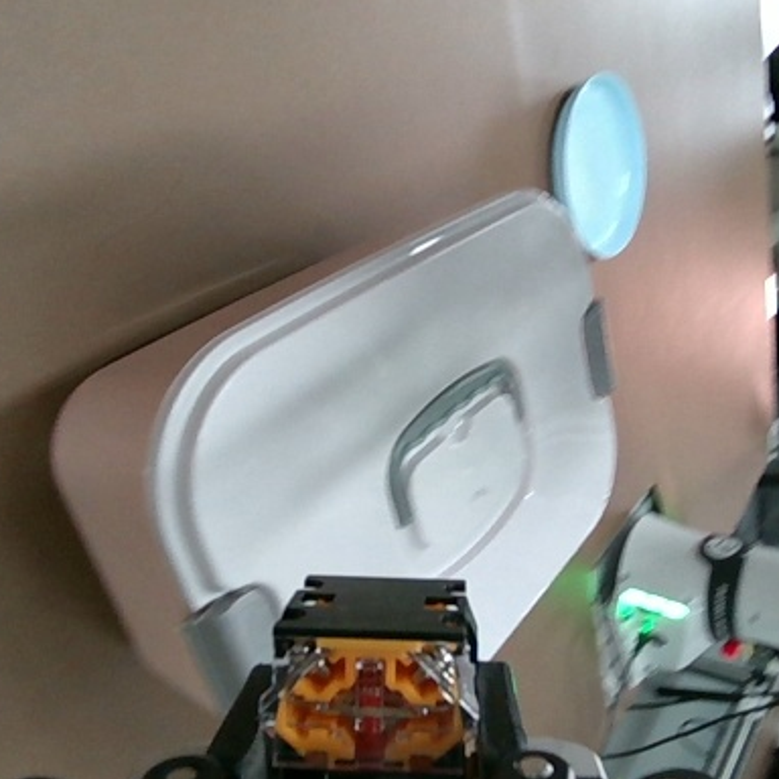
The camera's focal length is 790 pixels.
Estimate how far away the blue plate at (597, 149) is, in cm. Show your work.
True size ≈ 18.3 cm
Opposite edges: (599, 74), (599, 256)
Size in the image = 256 − 74 = 182 px
Distance from the camera = focal length × true size ÷ size in the image = 790 × 18.3 ÷ 182 = 79.4 cm
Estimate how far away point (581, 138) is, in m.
0.788
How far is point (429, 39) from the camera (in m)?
0.602
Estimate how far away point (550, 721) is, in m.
0.890
